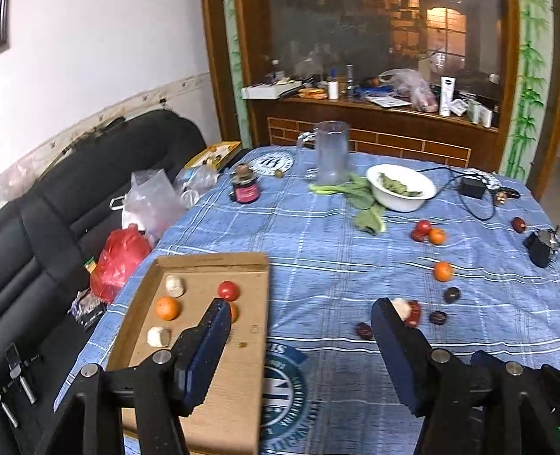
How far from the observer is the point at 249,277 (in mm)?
426

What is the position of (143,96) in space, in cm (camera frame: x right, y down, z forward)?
(-78.1, -73.3, 124.5)

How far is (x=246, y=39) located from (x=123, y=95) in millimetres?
713

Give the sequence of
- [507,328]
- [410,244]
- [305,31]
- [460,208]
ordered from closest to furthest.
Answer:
[507,328] < [410,244] < [460,208] < [305,31]

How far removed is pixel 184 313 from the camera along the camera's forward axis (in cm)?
37.5

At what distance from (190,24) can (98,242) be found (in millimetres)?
1427

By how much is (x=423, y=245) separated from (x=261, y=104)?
1147mm

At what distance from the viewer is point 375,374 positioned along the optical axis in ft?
0.906

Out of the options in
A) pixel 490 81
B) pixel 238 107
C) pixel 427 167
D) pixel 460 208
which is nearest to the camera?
pixel 460 208

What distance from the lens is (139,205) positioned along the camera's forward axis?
0.810m

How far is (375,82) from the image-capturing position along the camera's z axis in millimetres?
1045

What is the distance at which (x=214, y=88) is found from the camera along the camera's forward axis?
139.9 cm

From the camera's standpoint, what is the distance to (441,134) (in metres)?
0.867

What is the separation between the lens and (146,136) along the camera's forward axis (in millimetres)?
1157

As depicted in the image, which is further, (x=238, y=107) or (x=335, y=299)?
(x=238, y=107)

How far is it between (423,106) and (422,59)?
0.835ft

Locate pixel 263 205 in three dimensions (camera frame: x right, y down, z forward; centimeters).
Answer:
(-3.7, -4.9, 58.9)

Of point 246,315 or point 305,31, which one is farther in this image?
point 305,31

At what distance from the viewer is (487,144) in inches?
30.90

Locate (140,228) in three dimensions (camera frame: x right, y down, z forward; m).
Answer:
(-0.496, 0.001, 0.861)

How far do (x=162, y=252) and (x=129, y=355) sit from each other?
21.6 cm

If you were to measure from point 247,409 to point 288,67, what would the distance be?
1.496 meters

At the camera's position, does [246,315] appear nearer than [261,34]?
Yes
